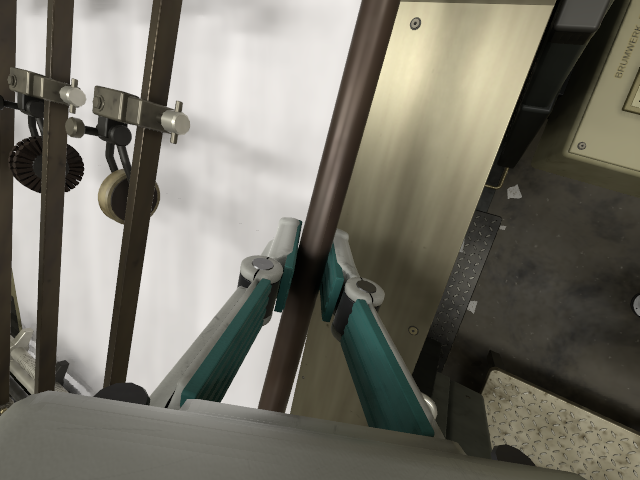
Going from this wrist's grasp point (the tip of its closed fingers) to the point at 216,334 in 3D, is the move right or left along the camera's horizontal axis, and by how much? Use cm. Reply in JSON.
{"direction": "left", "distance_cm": 2.3}

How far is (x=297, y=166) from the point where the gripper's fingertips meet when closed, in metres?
0.125

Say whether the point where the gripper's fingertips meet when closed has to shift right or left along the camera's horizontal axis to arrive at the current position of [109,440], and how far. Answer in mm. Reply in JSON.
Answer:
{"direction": "left", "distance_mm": 22}

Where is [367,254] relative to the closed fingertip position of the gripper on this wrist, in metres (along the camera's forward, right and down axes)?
(0.088, 0.046, 0.004)

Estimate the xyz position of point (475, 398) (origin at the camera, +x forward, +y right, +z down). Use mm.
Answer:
(672, 337, 344)

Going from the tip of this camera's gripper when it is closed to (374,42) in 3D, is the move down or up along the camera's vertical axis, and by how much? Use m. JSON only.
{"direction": "up", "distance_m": 0.091}

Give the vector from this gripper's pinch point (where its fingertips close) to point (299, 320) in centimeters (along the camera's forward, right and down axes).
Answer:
(-1.2, -0.5, 3.4)

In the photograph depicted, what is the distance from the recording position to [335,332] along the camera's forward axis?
13.3 cm

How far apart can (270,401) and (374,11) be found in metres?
0.195

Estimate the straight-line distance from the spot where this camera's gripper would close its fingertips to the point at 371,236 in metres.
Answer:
0.096

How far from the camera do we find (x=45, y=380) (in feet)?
1.091

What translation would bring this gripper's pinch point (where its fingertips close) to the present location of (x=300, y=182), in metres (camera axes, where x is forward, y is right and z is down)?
(0.103, -0.012, -0.059)

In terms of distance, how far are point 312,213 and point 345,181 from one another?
22 mm

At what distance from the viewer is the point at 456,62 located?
0.200 metres

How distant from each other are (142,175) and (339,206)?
0.163 m

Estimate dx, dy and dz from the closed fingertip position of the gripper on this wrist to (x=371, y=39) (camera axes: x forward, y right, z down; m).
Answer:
(-0.042, 0.027, -0.092)

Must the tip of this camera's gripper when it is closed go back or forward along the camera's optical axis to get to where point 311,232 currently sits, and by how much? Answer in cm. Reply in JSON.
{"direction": "back", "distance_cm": 2.2}

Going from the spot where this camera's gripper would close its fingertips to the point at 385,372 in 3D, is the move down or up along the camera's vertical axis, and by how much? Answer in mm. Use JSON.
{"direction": "down", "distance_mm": 32}

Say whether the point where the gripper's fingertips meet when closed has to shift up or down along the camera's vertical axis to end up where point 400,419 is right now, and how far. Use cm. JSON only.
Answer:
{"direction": "down", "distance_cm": 4.1}

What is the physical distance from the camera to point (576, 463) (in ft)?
2.725
